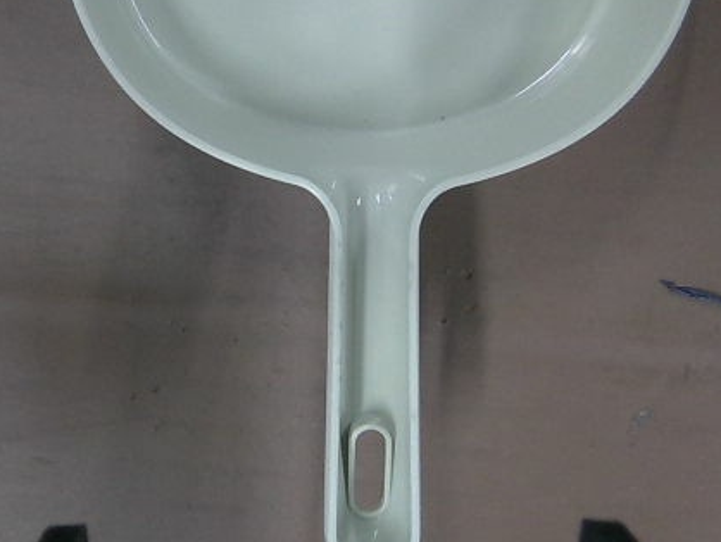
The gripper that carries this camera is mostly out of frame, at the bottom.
The forward offset of the handle located at column 373, row 409 from the gripper's fingertips along the gripper's axis is 10 cm.
Measured left/right from the fingertips, the handle located at column 373, row 409 sits 2 cm to the right.
